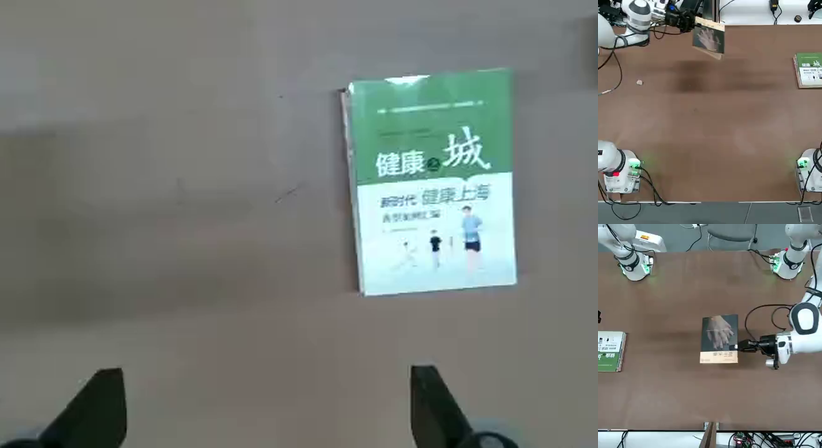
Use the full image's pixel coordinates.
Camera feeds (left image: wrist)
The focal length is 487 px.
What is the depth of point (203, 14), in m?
0.552
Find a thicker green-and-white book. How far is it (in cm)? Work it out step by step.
Location: (431, 180)
Opposite edges: (425, 75), (442, 291)
Span in the image = sqrt((442 - 425)^2 + (291 - 75)^2) = 217 px
True span ≈ 24.1 cm
Depth = focal length * true span / span in the image = 487 * 24.1 / 217 = 54.1 cm
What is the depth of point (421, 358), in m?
0.602
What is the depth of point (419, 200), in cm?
53.7
